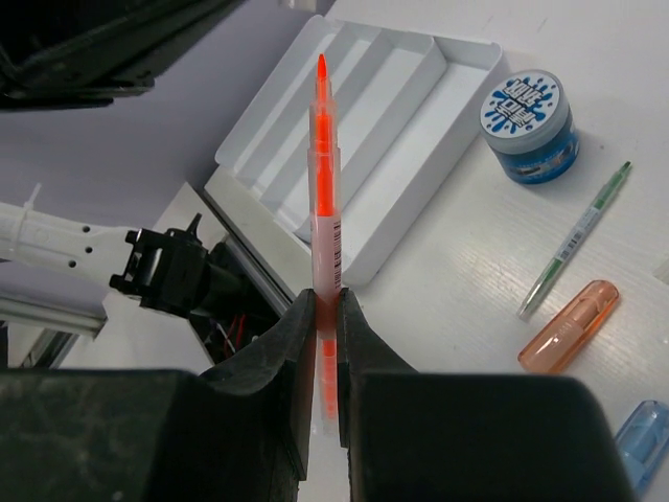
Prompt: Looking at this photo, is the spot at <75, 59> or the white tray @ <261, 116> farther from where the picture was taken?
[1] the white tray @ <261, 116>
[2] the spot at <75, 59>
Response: [1] the white tray @ <261, 116>

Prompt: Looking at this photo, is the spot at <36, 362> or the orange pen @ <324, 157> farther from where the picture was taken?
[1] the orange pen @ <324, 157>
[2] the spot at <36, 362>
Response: [2] the spot at <36, 362>

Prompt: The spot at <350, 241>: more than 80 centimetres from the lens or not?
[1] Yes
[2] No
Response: [2] No

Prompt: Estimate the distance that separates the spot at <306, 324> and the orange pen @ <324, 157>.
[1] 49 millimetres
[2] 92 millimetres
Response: [1] 49 millimetres

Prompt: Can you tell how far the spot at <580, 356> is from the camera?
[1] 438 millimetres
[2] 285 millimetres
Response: [2] 285 millimetres

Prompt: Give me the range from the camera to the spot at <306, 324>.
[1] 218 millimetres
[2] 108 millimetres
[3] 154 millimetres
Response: [2] 108 millimetres

